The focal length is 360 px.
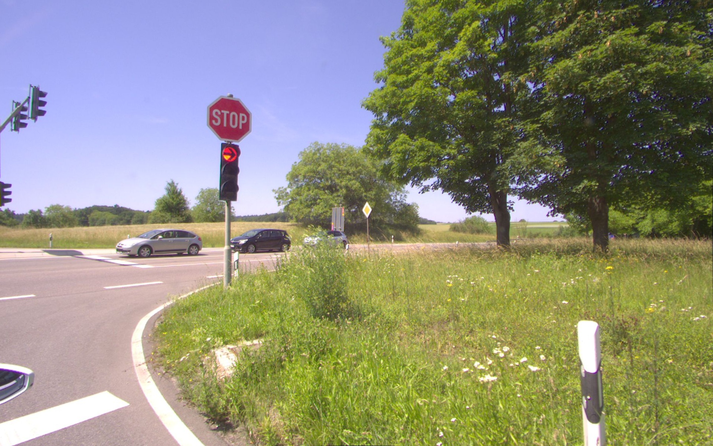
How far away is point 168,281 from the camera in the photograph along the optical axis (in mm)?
11117

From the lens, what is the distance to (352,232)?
50990mm

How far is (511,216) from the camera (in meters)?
15.7

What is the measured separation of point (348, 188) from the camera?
172 ft

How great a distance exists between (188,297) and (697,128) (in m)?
13.3

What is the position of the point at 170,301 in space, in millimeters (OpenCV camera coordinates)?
(-4138, 1522, 8074)

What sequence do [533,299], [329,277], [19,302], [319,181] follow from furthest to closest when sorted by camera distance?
[319,181]
[19,302]
[533,299]
[329,277]

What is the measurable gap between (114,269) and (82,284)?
3.71 m

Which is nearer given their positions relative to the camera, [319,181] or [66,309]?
[66,309]

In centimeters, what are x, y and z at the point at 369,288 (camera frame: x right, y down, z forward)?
(25, 112, 723)

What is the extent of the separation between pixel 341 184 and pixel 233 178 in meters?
41.0

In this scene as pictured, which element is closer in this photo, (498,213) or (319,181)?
(498,213)

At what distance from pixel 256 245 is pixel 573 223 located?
33965mm

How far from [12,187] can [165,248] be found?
7810mm

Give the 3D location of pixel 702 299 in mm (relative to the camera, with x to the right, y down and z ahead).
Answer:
(5373, 1036, 5678)

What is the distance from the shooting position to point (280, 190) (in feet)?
169

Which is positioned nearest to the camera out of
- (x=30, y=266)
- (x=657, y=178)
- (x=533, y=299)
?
(x=533, y=299)

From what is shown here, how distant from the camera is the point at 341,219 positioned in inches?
1687

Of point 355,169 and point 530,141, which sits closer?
point 530,141

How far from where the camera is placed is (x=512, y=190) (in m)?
12.4

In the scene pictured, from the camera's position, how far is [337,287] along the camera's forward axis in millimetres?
5299

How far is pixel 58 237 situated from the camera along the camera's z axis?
1172 inches

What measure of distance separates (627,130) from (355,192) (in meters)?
41.0
